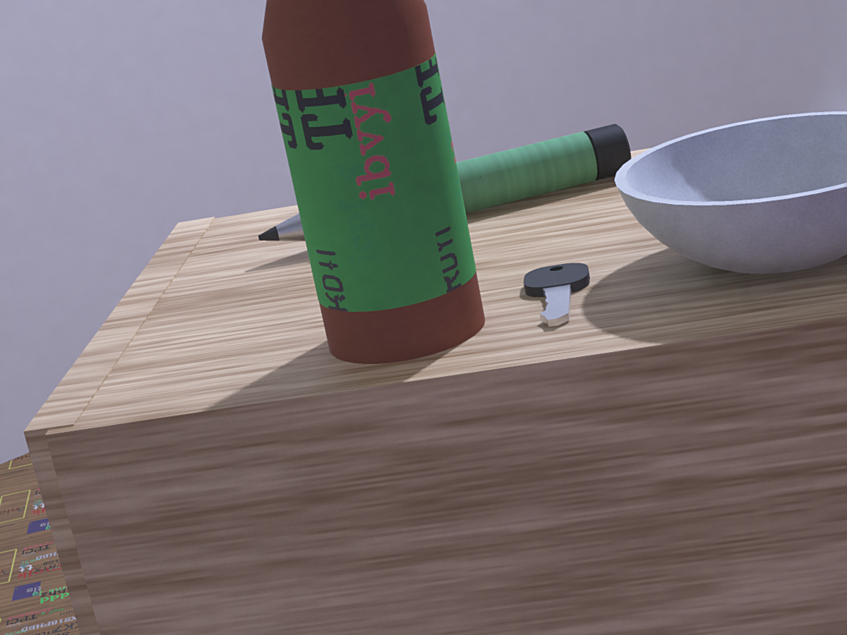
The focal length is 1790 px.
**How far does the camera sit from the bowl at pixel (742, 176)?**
52.9 cm

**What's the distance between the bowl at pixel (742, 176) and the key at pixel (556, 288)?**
7.3 cm

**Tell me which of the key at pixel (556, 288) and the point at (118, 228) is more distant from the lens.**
the point at (118, 228)

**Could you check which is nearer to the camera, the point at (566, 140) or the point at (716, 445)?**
the point at (716, 445)

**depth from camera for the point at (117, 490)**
47.5 cm

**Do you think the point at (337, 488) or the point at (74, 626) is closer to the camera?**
the point at (337, 488)

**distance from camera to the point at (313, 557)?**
47.7 cm

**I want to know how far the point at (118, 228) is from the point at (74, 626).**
116.7 cm

